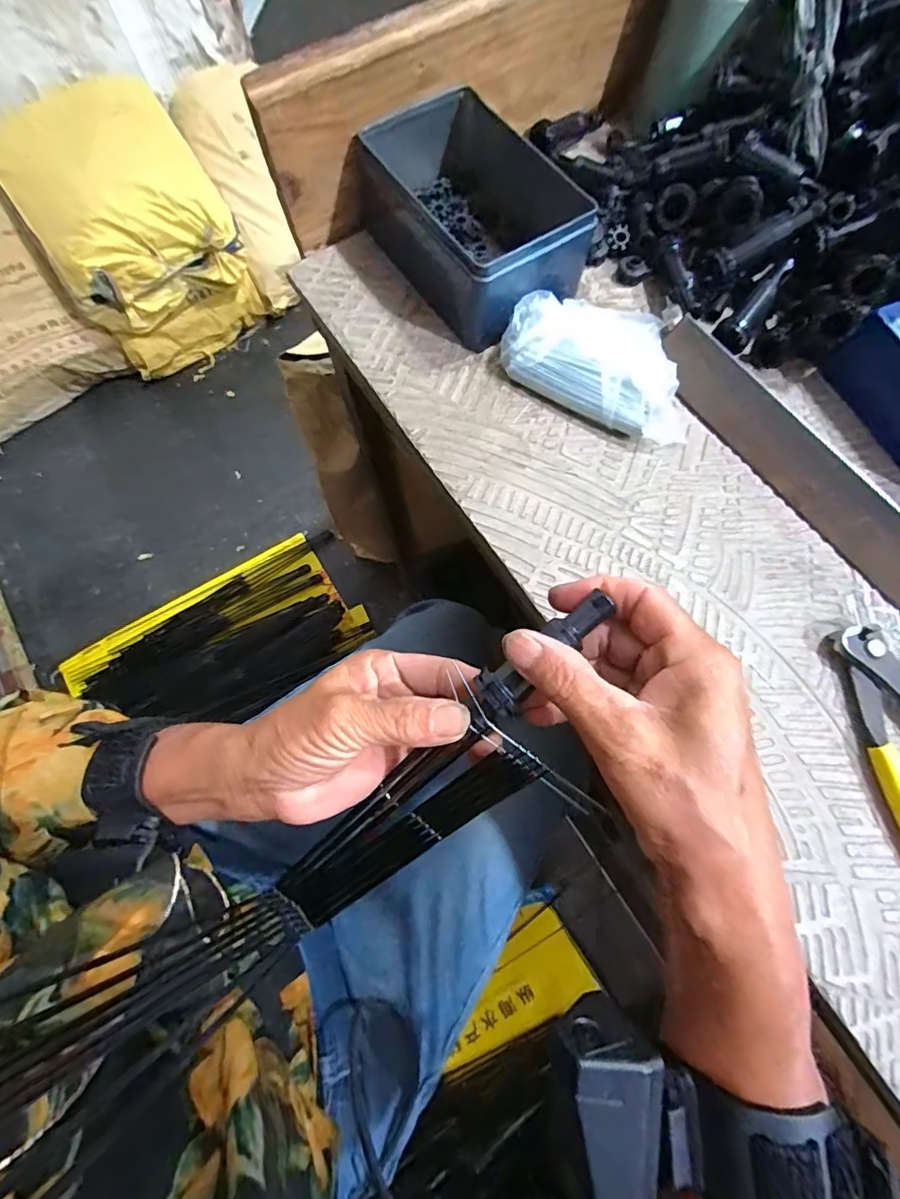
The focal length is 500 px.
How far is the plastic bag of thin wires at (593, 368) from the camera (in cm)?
32.7
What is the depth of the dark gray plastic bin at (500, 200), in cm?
34.9
